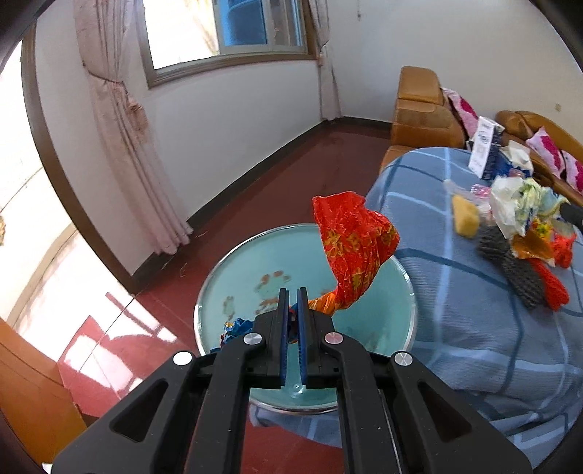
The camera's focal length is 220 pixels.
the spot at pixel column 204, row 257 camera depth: 112.8 cm
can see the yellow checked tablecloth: NO
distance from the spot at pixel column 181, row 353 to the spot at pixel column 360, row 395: 5.9 cm
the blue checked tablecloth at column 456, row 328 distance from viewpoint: 15.5 cm
